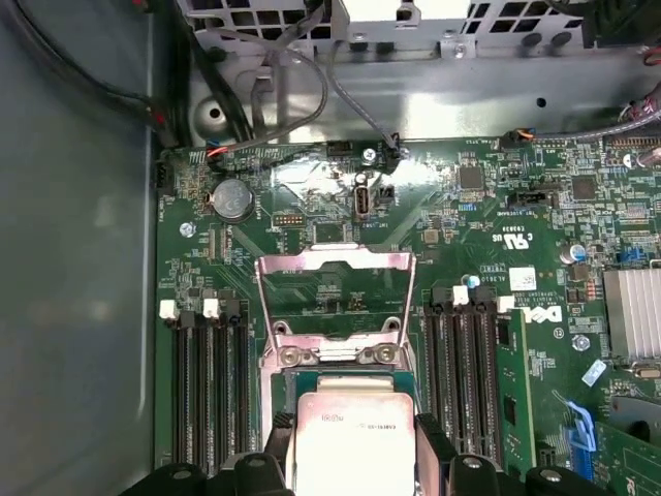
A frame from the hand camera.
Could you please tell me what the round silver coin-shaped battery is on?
On the green circuit board
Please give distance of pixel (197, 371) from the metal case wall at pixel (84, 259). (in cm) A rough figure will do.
8 centimetres
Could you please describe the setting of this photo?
It shows the inside of a metal computer case with a green circuit board.
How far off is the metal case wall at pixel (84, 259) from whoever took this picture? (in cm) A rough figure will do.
15 centimetres
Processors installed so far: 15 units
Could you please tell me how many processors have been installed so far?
So far, 15 units have been installed.
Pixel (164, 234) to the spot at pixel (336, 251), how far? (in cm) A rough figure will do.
11 centimetres
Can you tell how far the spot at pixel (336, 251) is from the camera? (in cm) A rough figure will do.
15 centimetres
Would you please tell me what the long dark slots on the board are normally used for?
They are normally used to hold memory modules.
